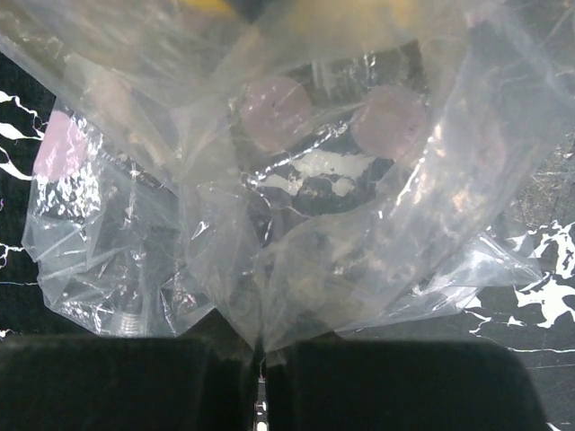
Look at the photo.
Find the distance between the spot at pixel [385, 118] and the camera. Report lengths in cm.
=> 14.8
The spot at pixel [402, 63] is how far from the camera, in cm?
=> 14.4
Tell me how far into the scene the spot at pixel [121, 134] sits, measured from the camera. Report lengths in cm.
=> 16.1
